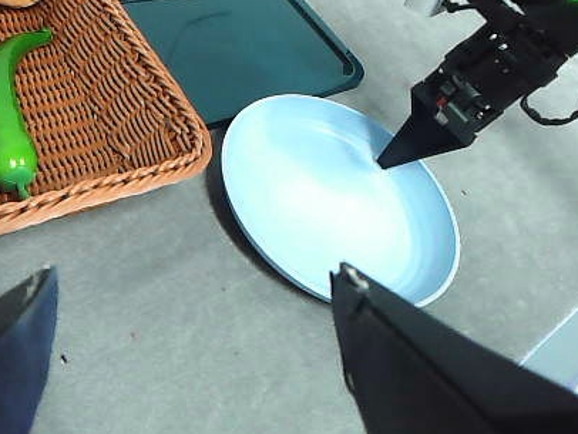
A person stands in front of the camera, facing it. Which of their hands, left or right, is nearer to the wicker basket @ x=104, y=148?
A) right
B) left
A

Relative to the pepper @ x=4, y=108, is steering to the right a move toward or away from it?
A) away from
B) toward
A

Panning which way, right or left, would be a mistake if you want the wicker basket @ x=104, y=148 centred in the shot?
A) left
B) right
B

